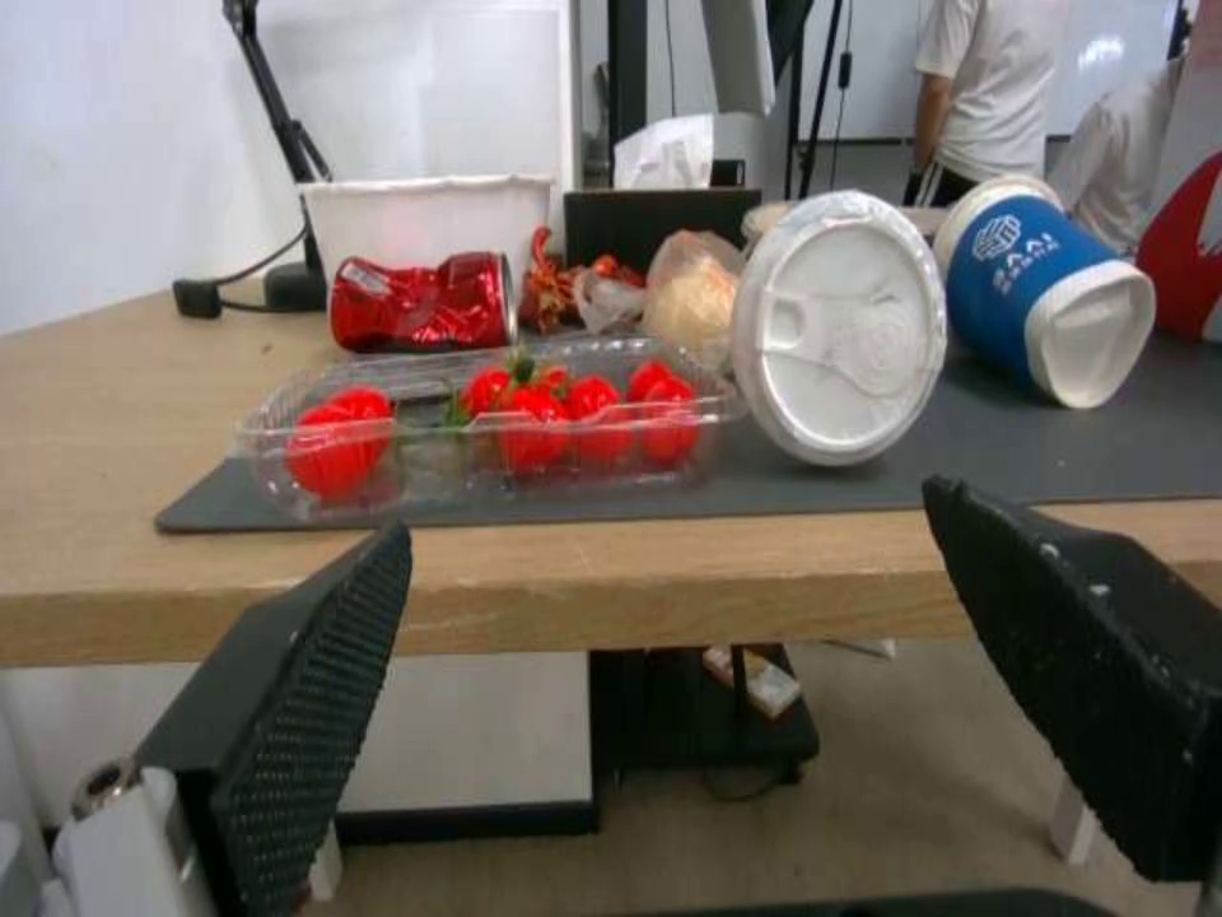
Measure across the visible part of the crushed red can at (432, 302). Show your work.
Real size ≈ 12.4 cm
Endpoints: (330, 307), (507, 299)
Size in pixels = sqrt((507 - 330)^2 + (307 - 299)^2) = 177 px
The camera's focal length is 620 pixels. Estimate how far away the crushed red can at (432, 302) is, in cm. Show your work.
Depth = focal length * real size / size in pixels = 620 * 12.4 / 177 = 43.4 cm
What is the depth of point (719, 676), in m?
1.248
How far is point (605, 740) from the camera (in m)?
1.123
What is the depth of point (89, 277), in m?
0.787
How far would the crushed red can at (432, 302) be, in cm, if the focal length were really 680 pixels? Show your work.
Depth = focal length * real size / size in pixels = 680 * 12.4 / 177 = 47.6 cm
